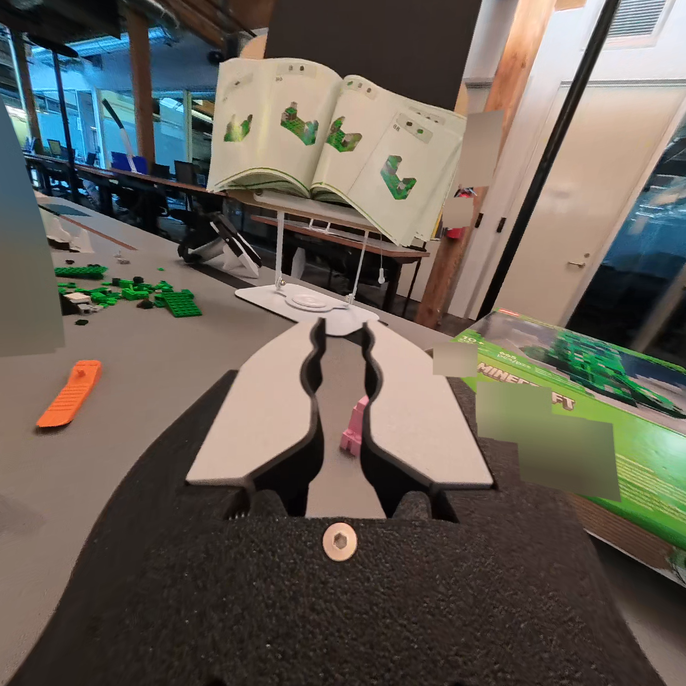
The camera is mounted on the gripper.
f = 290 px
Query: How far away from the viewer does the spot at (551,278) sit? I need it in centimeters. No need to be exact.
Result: 311
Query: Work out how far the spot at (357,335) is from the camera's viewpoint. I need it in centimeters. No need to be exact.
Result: 44
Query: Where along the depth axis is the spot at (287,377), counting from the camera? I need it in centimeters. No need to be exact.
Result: 9
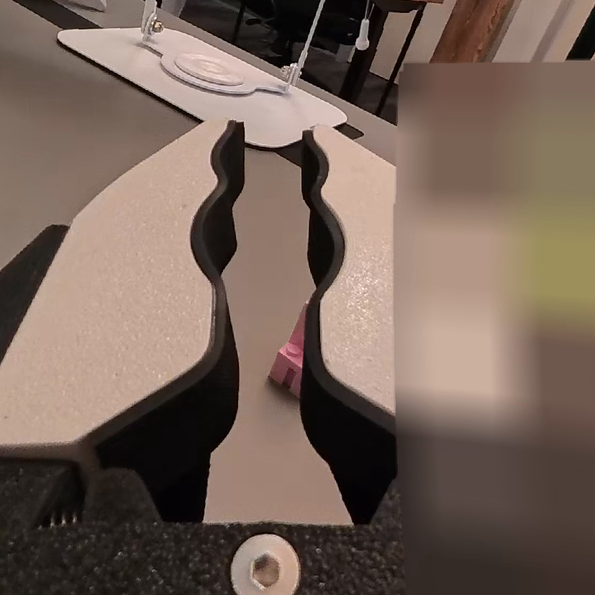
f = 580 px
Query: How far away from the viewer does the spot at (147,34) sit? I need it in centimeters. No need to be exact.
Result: 47
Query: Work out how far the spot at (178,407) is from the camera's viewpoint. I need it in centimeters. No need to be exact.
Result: 7
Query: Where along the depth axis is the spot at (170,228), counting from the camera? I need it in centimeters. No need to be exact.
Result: 9
